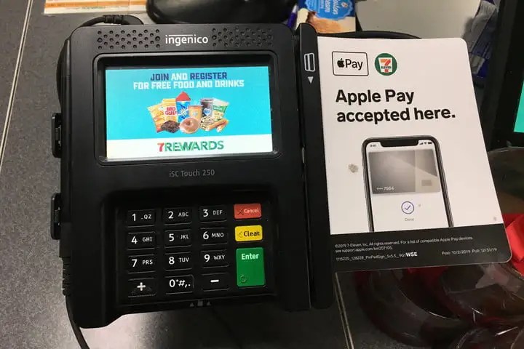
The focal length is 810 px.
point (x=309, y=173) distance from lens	472 mm
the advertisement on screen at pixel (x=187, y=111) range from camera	474 mm
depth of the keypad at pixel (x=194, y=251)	464 mm
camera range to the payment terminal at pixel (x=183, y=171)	463 mm
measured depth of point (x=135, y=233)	463 mm
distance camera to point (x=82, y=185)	456 mm
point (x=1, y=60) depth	649 mm
